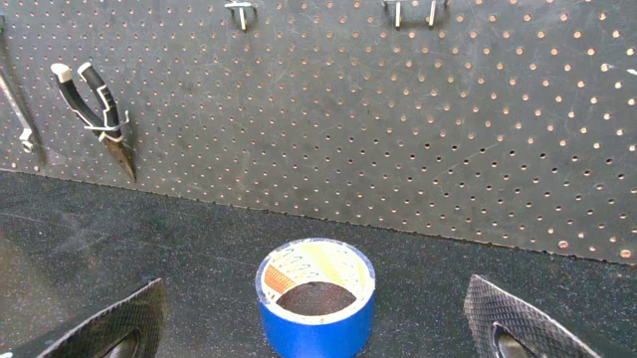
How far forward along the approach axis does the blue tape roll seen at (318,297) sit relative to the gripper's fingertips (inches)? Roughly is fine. Around 6 in forward.
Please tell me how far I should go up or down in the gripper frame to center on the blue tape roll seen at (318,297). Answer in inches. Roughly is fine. Shift 6 in down.
